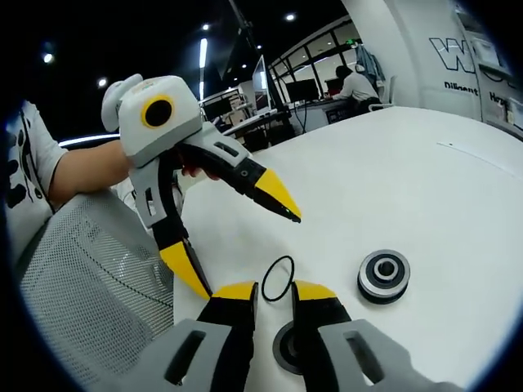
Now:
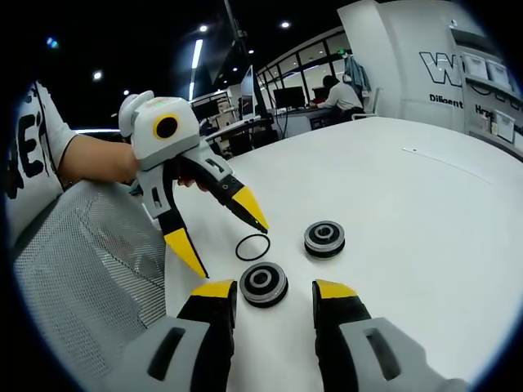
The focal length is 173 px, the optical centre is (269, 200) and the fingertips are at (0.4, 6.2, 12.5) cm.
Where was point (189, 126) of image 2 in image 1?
[188, 109]
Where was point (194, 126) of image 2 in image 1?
[193, 109]
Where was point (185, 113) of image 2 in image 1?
[181, 94]
